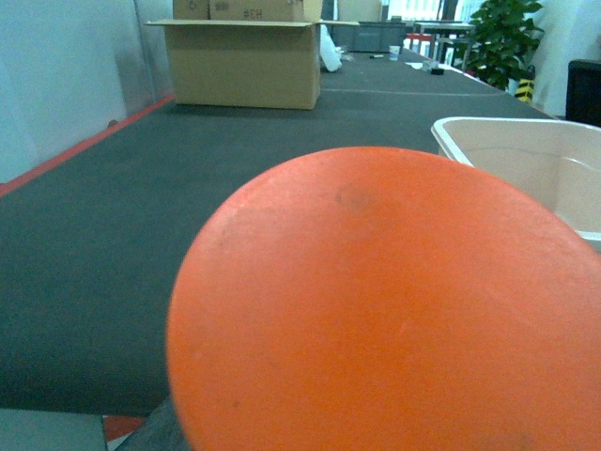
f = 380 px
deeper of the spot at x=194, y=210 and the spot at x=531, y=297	the spot at x=194, y=210
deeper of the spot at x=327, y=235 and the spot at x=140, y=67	the spot at x=140, y=67
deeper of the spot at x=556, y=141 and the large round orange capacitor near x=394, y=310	the spot at x=556, y=141
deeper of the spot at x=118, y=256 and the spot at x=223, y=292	the spot at x=118, y=256
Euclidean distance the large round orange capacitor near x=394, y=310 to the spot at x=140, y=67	138.9 centimetres
